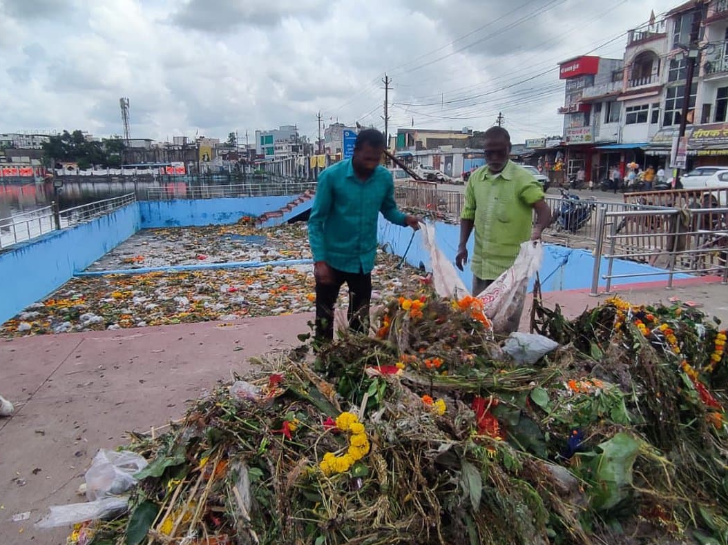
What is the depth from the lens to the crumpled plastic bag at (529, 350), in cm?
257.6
